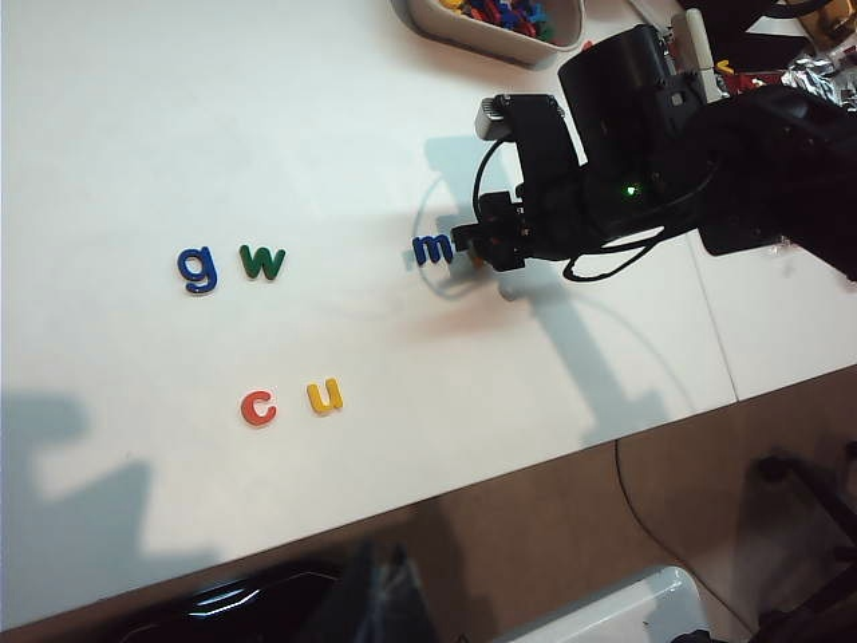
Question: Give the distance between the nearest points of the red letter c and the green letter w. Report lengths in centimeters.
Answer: 8.4

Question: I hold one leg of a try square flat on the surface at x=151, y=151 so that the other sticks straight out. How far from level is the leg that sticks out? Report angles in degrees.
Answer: 90

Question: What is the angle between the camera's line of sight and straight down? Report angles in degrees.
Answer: 28

